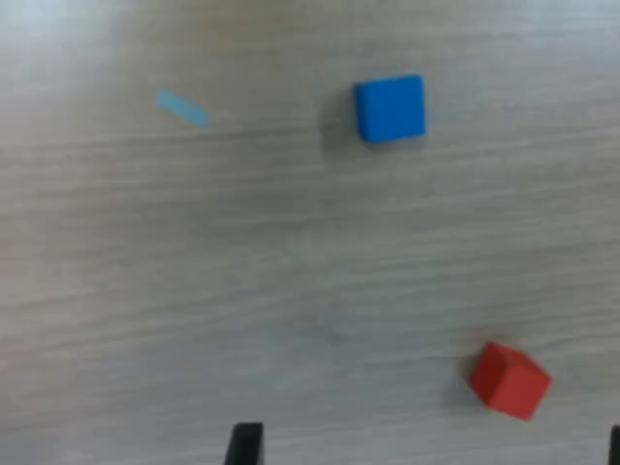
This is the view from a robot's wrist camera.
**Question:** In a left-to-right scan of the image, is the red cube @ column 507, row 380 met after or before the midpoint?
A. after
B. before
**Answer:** A. after

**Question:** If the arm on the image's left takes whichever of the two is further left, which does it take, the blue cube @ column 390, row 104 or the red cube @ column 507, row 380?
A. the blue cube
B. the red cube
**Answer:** A. the blue cube

